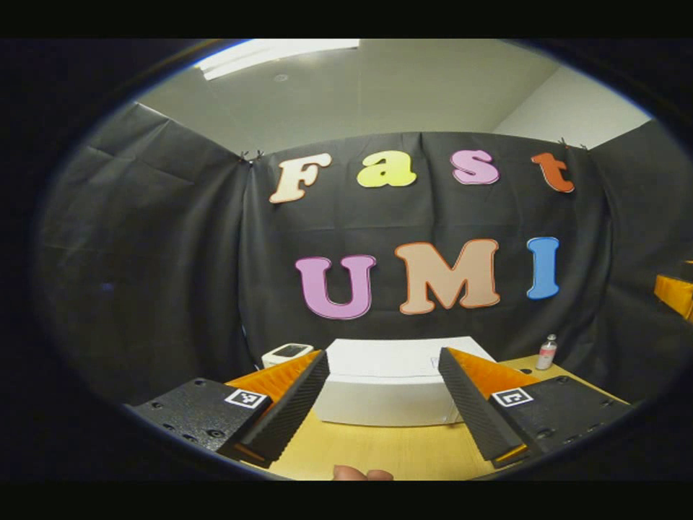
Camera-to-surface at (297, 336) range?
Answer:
~804 mm
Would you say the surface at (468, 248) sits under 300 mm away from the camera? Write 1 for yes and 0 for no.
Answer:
0
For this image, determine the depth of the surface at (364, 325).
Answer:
~753 mm
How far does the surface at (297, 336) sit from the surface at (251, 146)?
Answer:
~1473 mm
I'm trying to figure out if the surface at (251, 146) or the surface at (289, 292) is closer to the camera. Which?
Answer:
the surface at (289, 292)
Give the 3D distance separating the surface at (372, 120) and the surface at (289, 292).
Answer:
~1213 mm
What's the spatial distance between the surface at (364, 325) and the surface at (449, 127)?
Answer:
~1321 mm
